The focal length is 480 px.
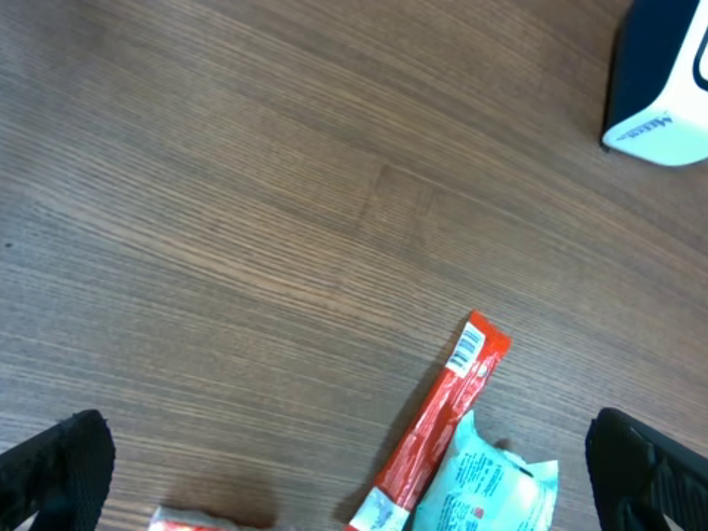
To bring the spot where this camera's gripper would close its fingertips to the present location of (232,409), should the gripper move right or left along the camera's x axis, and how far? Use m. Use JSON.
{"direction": "left", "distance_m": 0.064}

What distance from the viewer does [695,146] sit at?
1.097 feet

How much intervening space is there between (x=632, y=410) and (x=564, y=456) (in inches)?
2.75

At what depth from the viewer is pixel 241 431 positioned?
25.8 cm

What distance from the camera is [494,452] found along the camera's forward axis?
0.908 feet

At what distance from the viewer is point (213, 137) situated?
259 millimetres

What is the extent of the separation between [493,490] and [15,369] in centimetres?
25.6

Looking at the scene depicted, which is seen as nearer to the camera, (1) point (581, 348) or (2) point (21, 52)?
(2) point (21, 52)

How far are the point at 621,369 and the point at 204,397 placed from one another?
29.6 centimetres

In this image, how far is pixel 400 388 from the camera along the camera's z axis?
291 mm

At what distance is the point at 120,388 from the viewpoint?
239 millimetres

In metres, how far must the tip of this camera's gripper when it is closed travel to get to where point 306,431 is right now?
0.187

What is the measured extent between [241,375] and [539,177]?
0.237 meters

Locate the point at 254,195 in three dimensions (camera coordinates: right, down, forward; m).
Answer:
(-0.055, -0.039, 0.265)

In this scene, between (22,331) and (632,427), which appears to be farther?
(22,331)

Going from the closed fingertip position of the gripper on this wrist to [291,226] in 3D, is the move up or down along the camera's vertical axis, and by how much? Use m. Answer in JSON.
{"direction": "up", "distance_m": 0.056}

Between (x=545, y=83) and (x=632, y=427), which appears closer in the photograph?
(x=632, y=427)

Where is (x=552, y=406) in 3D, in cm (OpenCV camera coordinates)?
(13.7, 9.8, 33.0)

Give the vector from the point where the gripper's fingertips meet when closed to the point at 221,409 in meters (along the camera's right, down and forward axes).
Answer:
(-0.069, 0.043, 0.160)

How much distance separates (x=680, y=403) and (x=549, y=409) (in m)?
0.130

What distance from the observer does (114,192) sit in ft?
0.791

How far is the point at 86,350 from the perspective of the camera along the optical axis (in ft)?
0.768

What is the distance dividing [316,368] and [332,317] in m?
0.030

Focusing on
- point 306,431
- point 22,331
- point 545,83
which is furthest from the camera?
point 545,83

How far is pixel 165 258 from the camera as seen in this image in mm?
248

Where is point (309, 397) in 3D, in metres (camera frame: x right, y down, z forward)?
(-0.026, 0.075, 0.272)

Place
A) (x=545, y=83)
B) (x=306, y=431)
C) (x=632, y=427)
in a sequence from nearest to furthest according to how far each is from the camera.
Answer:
(x=632, y=427), (x=306, y=431), (x=545, y=83)
